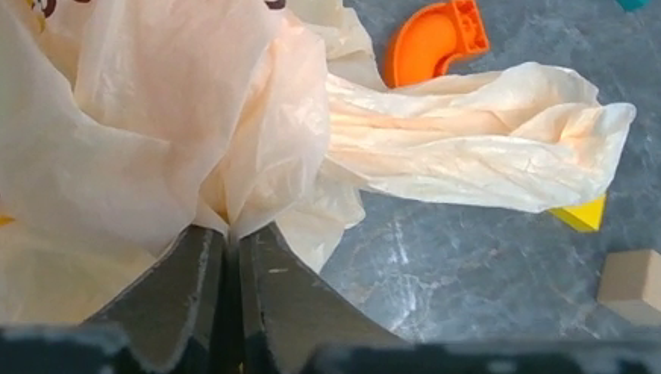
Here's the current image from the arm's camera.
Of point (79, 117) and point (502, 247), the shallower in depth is point (79, 117).
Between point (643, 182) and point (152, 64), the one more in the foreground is point (152, 64).
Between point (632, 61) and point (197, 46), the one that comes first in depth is point (197, 46).
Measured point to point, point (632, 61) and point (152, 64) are 412 millimeters apart.
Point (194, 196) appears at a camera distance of 112 millimeters.
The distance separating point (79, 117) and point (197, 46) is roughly 24 millimeters.
